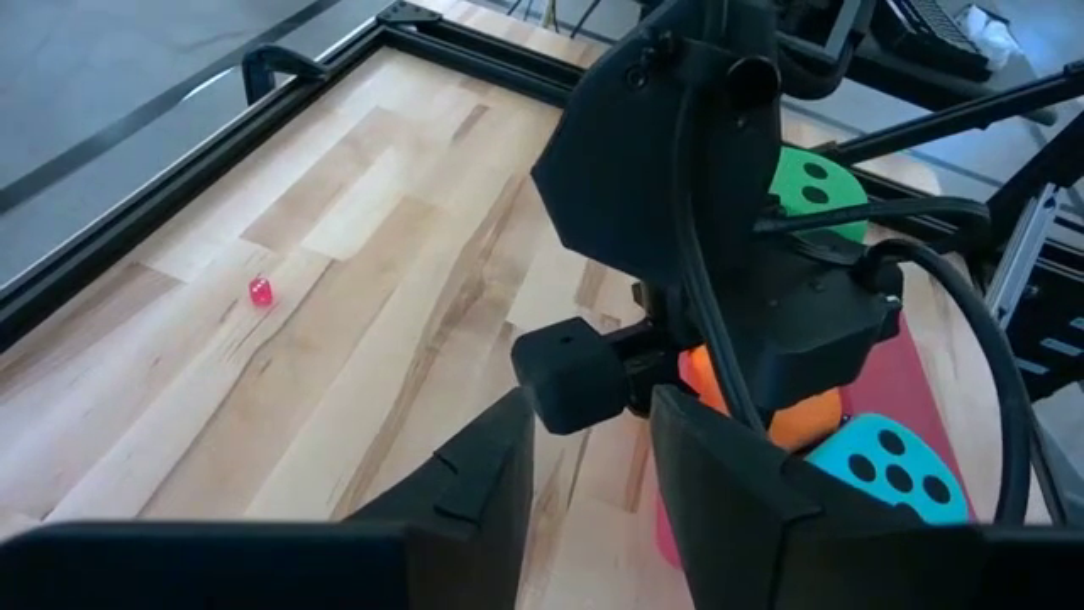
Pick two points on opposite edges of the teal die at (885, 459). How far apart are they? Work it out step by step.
Real size ≈ 8.1 cm
Edges: (835, 434), (966, 500)
Apparent size = √((966 - 835)² + (500 - 434)²) = 147 px
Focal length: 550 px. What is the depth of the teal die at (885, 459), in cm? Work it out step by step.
Distance = focal length · real size / apparent size = 550 · 8.1 / 147 = 30.3 cm
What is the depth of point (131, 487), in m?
0.305
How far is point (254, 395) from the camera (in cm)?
35.2
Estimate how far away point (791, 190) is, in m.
0.334
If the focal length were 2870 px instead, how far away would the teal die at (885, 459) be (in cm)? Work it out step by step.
Distance = focal length · real size / apparent size = 2870 · 8.1 / 147 = 158.1 cm
